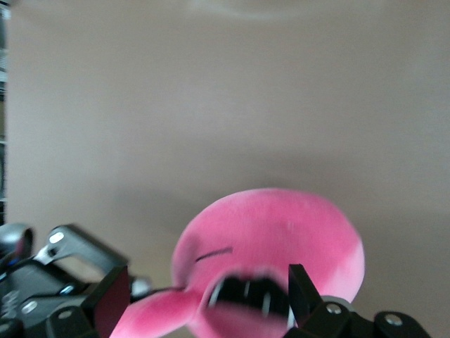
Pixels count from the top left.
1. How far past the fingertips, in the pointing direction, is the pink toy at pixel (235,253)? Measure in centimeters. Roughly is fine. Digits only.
3
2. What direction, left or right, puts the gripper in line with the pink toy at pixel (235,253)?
right
